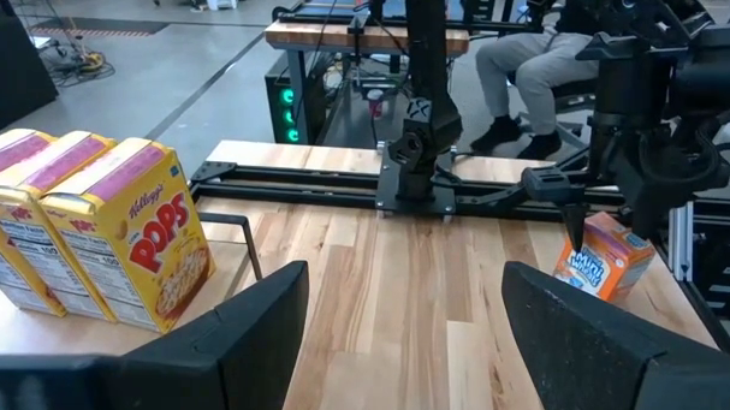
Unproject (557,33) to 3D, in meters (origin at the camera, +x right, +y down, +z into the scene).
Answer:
(0.956, -0.853, 1.908)

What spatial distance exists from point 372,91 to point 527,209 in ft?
6.243

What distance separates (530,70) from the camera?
1.911 metres

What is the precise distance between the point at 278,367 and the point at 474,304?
17.69 inches

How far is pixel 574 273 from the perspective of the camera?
0.459 meters

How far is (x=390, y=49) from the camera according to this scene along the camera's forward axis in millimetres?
1509

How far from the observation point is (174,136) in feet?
8.636

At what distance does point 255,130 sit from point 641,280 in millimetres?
2532

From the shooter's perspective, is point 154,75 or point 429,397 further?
point 154,75

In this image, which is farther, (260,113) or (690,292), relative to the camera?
(260,113)

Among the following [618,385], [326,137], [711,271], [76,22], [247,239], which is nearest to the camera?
[618,385]

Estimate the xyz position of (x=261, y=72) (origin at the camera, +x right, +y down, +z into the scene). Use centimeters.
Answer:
(-93.2, -119.5, 356.1)

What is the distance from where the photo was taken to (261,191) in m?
0.662

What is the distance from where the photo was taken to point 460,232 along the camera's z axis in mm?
601

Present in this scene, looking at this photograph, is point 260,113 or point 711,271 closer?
point 711,271

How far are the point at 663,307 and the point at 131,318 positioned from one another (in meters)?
0.594

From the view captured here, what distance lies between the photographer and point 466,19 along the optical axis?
5.224 ft

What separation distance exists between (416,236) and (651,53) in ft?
1.198

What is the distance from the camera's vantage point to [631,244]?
398 mm

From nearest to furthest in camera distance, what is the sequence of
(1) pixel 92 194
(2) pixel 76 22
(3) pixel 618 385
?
(3) pixel 618 385 → (1) pixel 92 194 → (2) pixel 76 22

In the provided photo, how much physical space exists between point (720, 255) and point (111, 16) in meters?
6.281

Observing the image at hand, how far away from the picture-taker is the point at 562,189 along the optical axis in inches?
14.86

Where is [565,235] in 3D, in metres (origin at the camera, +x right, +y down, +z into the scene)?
(0.313, 0.047, 0.594)
